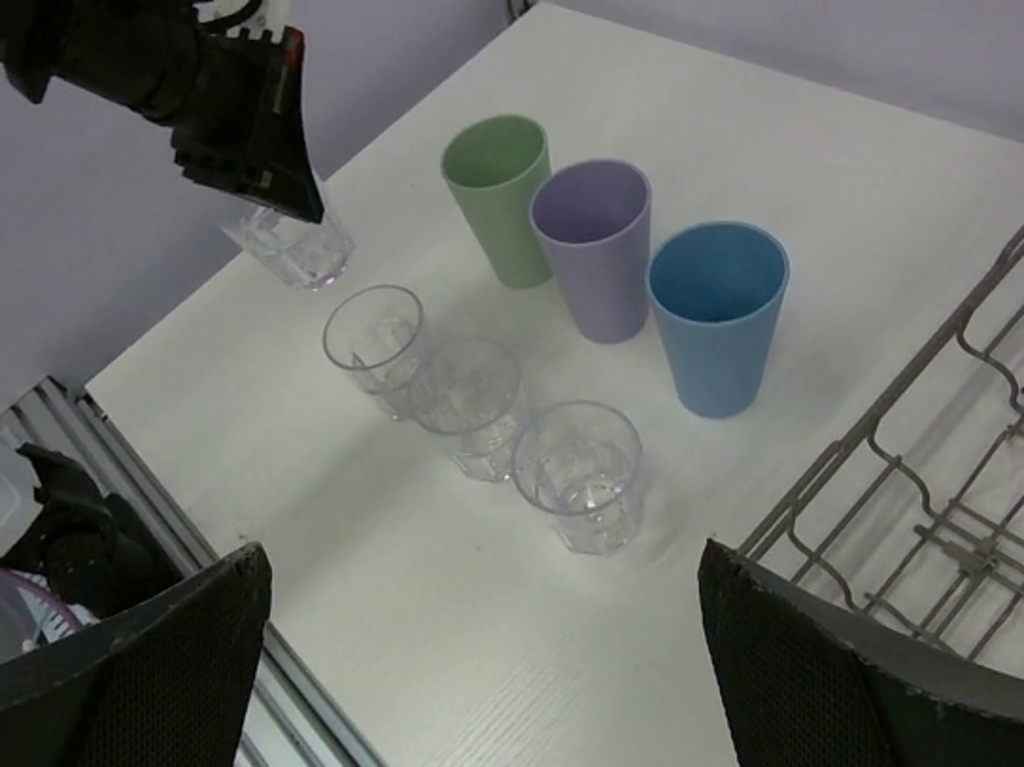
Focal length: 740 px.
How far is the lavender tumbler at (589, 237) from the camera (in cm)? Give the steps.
Physical size ≈ 13.5 cm
Edge pixels: (587, 336), (592, 161)
Apparent size = √((592 − 587)² + (336 − 161)²) = 175 px
Depth = focal length × physical size / apparent size = 740 × 13.5 / 175 = 57.1 cm
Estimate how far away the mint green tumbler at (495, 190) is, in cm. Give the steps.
Physical size ≈ 13.2 cm
Edge pixels: (495, 118), (497, 278)
Apparent size = √((497 − 495)² + (278 − 118)²) = 160 px
Depth = focal length × physical size / apparent size = 740 × 13.2 / 160 = 61.0 cm
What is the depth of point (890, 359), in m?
0.539
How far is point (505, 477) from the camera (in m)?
0.576
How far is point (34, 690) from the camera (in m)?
0.078
